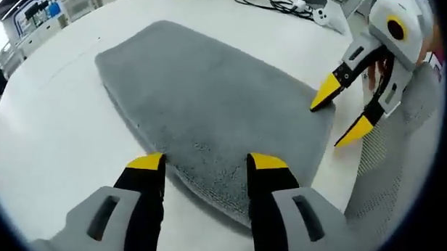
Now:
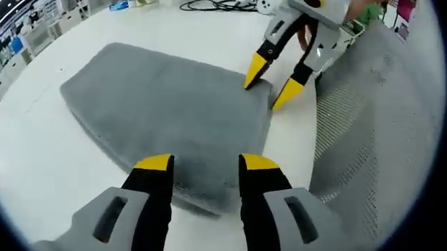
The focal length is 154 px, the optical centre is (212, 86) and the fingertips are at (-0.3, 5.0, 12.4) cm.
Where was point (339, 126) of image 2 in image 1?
[372, 159]
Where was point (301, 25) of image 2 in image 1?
[377, 56]
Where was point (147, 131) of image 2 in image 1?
[195, 125]
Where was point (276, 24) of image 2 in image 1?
[355, 49]
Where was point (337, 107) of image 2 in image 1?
[373, 140]
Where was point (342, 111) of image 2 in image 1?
[378, 145]
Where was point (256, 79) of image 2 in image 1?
[326, 102]
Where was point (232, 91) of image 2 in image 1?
[297, 103]
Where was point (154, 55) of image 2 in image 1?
[211, 42]
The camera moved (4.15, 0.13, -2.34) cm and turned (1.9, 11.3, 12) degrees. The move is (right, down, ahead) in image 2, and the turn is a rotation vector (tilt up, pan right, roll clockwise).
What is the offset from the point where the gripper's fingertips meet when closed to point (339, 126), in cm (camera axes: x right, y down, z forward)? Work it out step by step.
In image 1: (372, 159)
Lens distortion: too large to triangulate
Depth ≈ 14.2 cm
Right of the camera ≈ 16.2 cm
Down from the camera ≈ 5.1 cm
From the fingertips = (right, down, depth) − fingertips = (16.2, 5.1, 14.2) − (-0.3, 5.0, 12.4) = (16.5, 0.1, 1.8) cm
Between the fingers? no
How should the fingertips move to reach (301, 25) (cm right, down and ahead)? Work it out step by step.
In image 1: (377, 56)
Lens distortion: too large to triangulate
Depth ≈ 17.4 cm
Right of the camera ≈ 12.3 cm
Down from the camera ≈ -8.4 cm
From the fingertips = (right, down, depth) − fingertips = (12.3, -8.4, 17.4) − (-0.3, 5.0, 12.4) = (12.6, -13.4, 5.0) cm
Between the fingers? no
